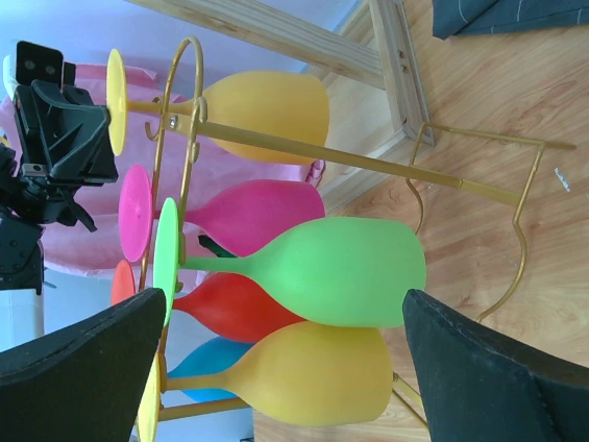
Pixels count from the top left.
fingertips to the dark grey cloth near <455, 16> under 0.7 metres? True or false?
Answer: True
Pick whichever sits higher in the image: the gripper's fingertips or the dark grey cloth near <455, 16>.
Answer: The dark grey cloth near <455, 16>
